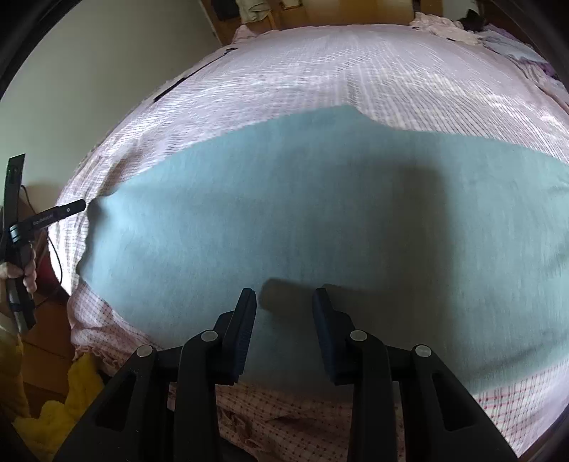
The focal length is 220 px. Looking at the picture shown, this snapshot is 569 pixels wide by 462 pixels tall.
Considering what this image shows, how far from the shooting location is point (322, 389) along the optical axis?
0.11 meters

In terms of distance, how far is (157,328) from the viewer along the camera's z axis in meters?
0.15

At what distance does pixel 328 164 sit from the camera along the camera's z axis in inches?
5.98

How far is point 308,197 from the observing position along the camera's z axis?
5.78 inches

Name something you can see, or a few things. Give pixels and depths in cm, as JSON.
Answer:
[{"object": "checked pink bedsheet", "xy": [356, 71], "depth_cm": 24.2}]

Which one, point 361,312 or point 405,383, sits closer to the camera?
point 405,383

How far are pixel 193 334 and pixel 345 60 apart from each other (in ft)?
1.46

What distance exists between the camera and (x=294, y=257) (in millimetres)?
136

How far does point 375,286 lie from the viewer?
116mm

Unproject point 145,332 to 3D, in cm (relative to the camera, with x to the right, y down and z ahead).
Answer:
(-12.9, 8.4, 15.6)

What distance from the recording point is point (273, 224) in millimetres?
147

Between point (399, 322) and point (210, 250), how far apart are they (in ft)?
0.45

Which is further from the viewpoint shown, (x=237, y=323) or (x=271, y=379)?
(x=271, y=379)

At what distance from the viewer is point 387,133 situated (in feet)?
0.49

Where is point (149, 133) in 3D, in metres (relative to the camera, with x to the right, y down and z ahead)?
(-0.262, -0.204, 0.320)

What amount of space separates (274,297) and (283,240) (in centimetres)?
3.7

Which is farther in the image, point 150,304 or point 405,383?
point 150,304

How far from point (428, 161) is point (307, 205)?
9.8 centimetres
